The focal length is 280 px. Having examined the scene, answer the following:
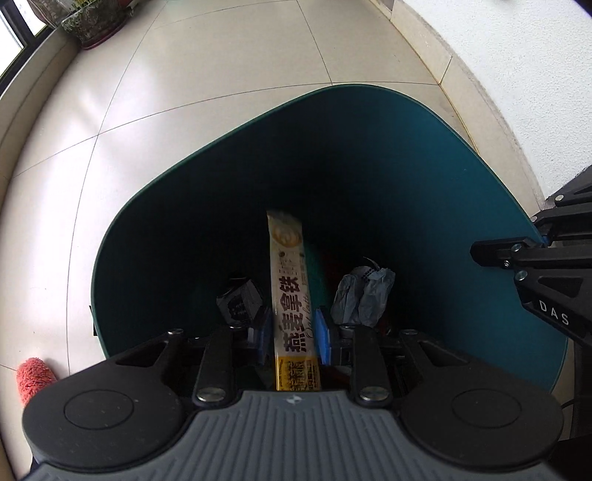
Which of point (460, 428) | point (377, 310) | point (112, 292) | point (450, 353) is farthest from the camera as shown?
point (377, 310)

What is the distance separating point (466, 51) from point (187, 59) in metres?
0.73

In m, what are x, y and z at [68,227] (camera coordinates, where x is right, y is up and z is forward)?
(-0.515, 0.040, 0.469)

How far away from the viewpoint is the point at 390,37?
0.62 m

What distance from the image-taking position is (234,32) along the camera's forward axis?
2.136ft

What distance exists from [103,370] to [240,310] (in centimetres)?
20.8

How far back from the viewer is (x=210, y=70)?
0.59m

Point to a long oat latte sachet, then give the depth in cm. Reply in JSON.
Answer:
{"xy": [292, 292], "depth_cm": 14.7}

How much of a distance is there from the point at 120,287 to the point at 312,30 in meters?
0.83

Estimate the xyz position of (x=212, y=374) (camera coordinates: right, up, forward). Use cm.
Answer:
(-2.2, -3.5, 6.7)

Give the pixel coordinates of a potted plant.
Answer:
[92,22]

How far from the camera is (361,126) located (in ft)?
0.55

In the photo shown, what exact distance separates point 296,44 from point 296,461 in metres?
0.81

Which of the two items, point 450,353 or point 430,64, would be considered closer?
point 450,353

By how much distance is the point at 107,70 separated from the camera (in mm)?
664

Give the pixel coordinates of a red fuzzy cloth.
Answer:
(33, 377)

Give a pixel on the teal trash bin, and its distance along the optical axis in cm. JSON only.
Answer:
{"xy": [443, 155], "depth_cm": 14.3}

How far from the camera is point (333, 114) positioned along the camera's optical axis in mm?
158

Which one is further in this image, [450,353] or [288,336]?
[288,336]

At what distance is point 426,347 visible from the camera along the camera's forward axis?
0.08 m

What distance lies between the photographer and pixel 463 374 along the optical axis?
0.06m
